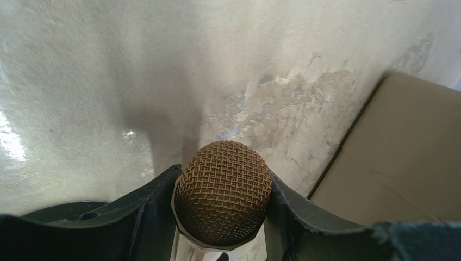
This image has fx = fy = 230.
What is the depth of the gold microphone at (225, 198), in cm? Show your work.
True span ~ 4.7 cm
Edge pixels: (174, 187), (266, 207)
Apparent span = sqrt((266 - 174)**2 + (207 - 187)**2) = 94 px
Distance = focal length * true span / apparent span = 230 * 4.7 / 94 = 11.5 cm
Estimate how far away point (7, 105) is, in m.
0.107
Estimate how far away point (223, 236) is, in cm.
10.9
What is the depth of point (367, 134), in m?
0.268
